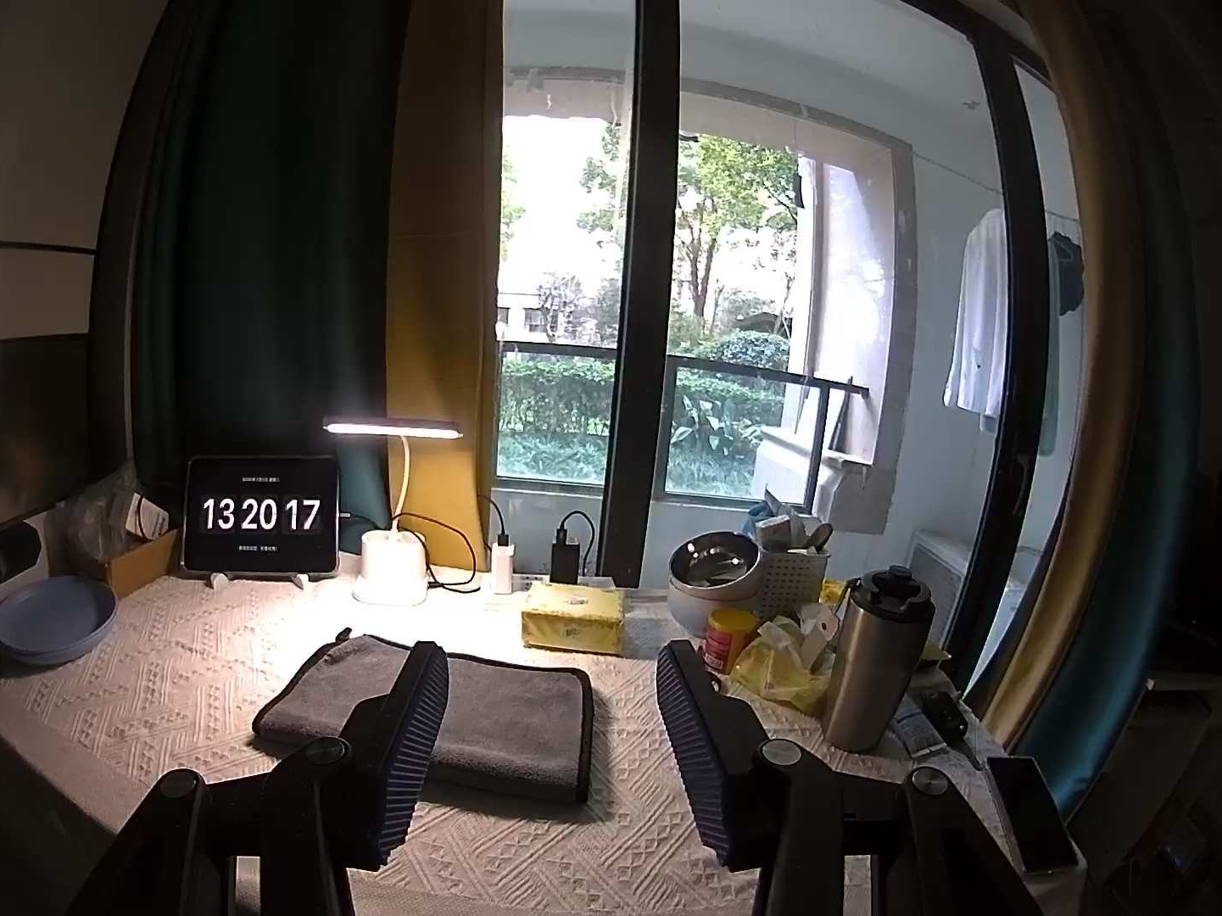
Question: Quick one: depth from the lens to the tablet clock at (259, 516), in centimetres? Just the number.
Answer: 69.2

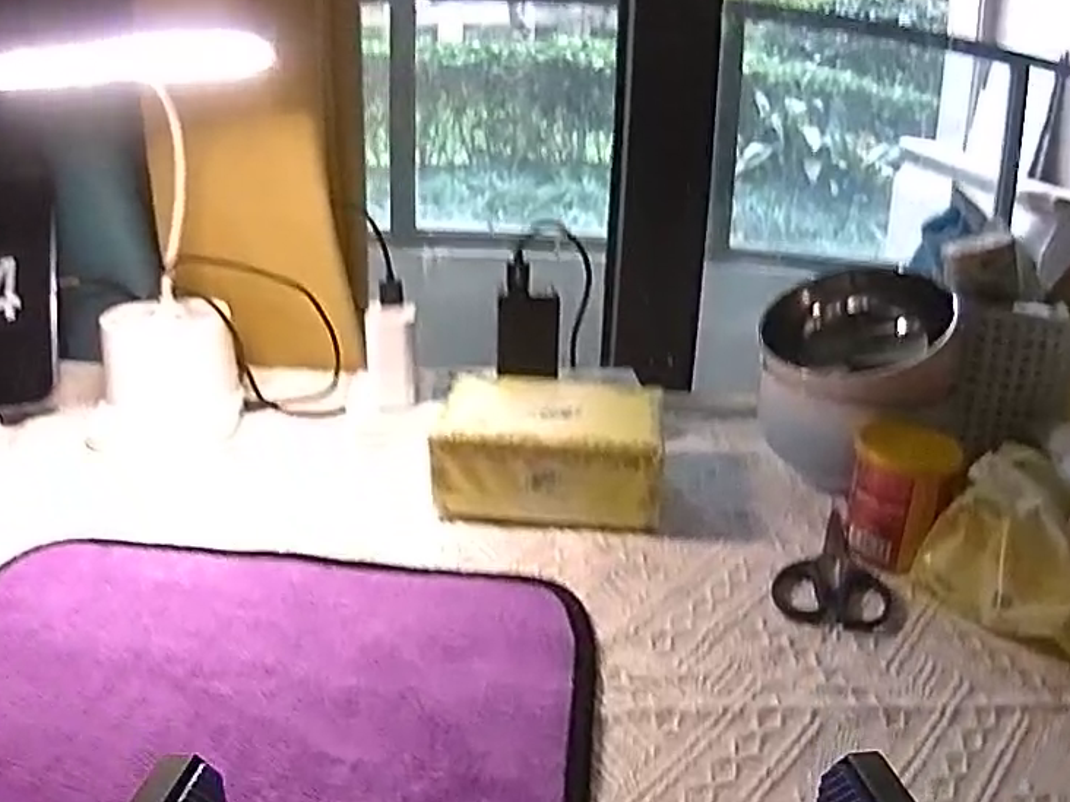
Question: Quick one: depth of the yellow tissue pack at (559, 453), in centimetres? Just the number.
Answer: 45.3

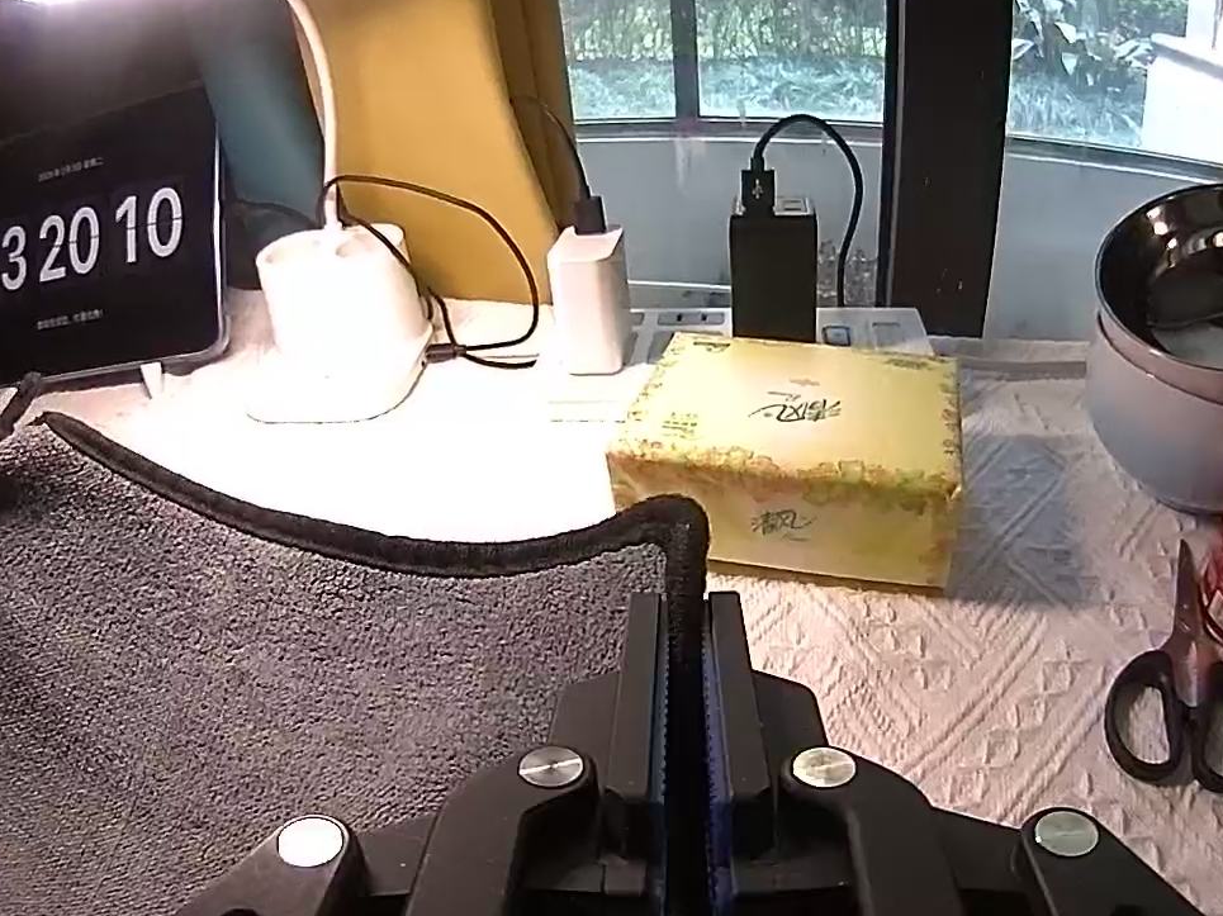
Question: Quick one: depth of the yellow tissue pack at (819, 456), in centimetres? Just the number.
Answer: 25.1

